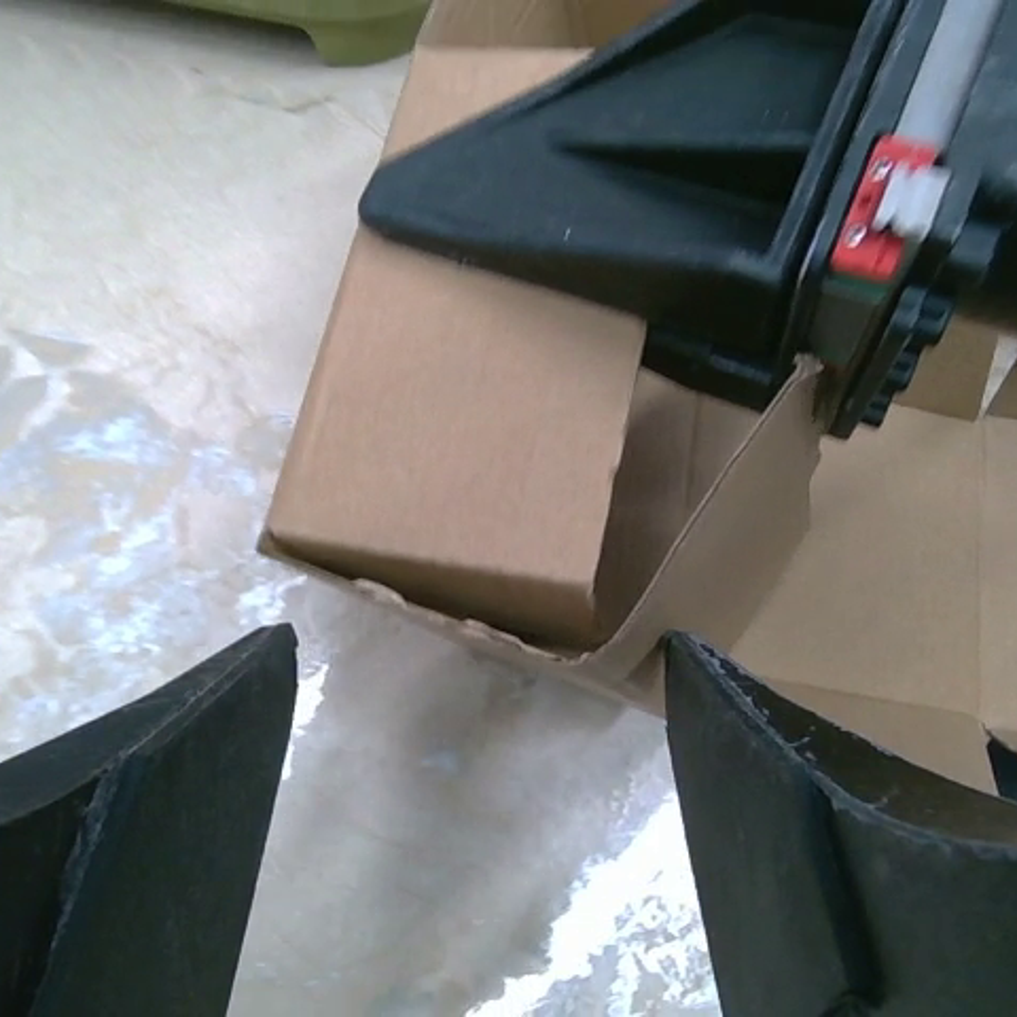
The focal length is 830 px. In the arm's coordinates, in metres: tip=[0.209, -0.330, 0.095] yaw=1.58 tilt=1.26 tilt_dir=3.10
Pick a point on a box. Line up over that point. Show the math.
Box: at (560, 507)
Going straight down, the gripper lands at: (448, 730)
Error right in the picture ≈ 0.010 m
Error up in the picture ≈ 0.017 m
Picture right, in the arm's axes = (cos(yaw), sin(yaw)) = (cos(1.58), sin(1.58)) = (-0.009, 1.000)
Picture up, in the arm's axes = (-sin(yaw), cos(yaw)) = (-1.000, -0.009)
Move = error right × picture right + error up × picture up = 0.010 × (-0.009, 1.000) + 0.017 × (-1.000, -0.009) = (-0.017, 0.010) m
Target = tip + move = (0.209, -0.330) + (-0.017, 0.010) = (0.192, -0.320) m
Length of the move = √((-0.017)² + 0.010²) = 0.01972 m
Lined up before the move (within 0.02 m)? 0.01972 < 0.02, so yes
